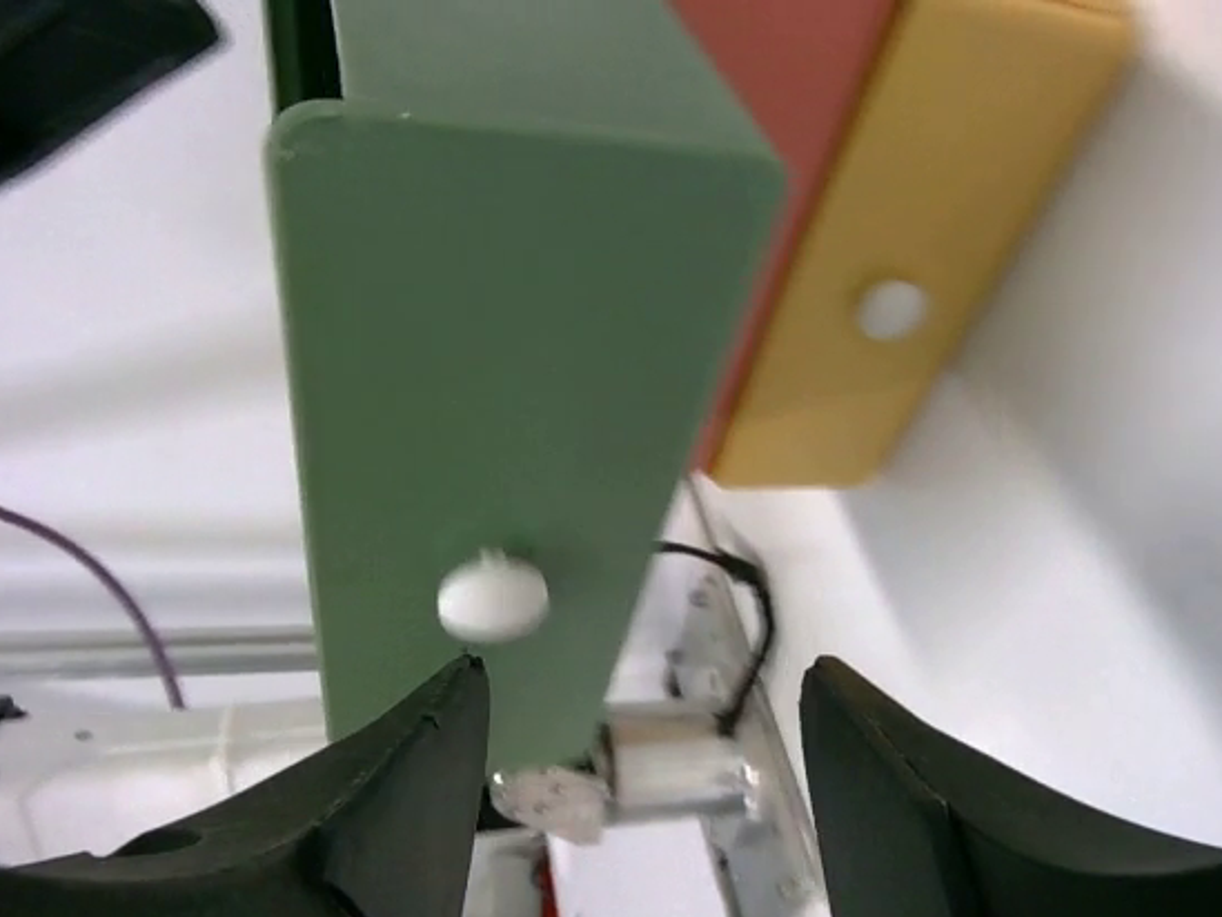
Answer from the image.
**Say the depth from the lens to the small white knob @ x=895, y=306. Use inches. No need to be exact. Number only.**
11

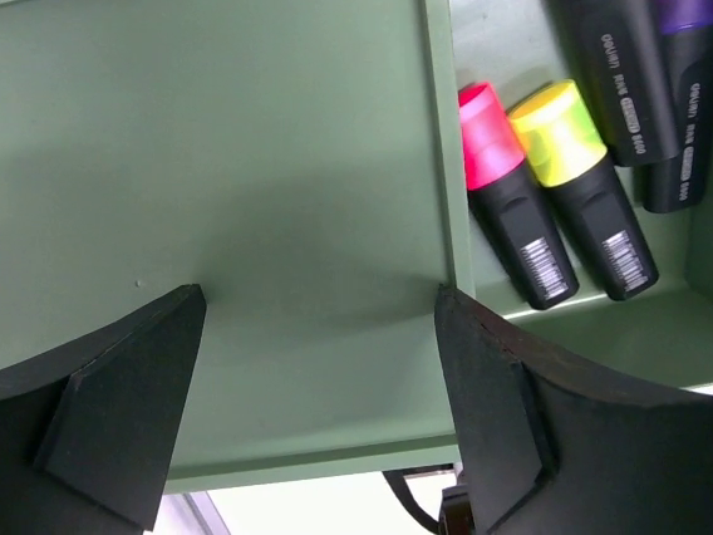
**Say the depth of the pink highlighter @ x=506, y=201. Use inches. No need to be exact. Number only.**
8

